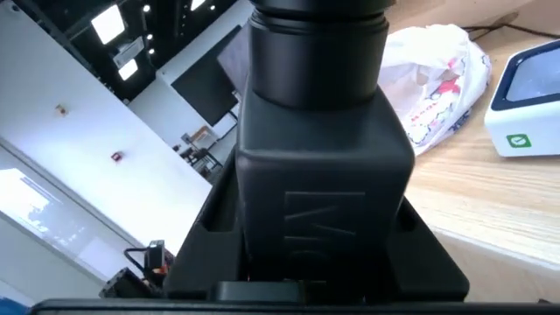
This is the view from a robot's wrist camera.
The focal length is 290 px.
Operator: Is pixel (x=162, y=78) more remote from the camera than pixel (x=85, y=113)? (yes/no)
Robot: yes
Operator: Between pixel (x=111, y=119) and pixel (x=479, y=214), which is at greater depth?
Robot: pixel (x=111, y=119)
Operator: Quick one: depth of pixel (x=93, y=178) in meters?
Robot: 3.54
Operator: How far does pixel (x=130, y=213) lie from the point of view of this shot in meters?
Robot: 3.71
